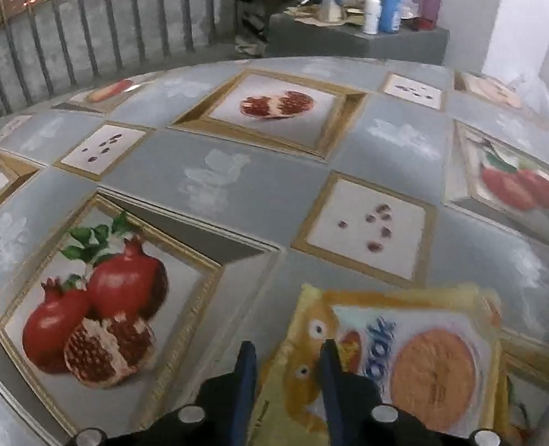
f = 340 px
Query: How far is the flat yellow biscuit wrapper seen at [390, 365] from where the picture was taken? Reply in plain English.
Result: The range from the camera to the flat yellow biscuit wrapper seen at [390, 365] is 11.2 centimetres.
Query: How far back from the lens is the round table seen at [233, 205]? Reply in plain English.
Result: The estimated depth of the round table seen at [233, 205] from the camera is 18.9 centimetres.
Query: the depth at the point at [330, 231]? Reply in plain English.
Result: The picture puts the point at [330, 231] at a depth of 17.5 centimetres.
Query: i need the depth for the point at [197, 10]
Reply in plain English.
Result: The point at [197, 10] lies at roughly 175.2 centimetres from the camera.
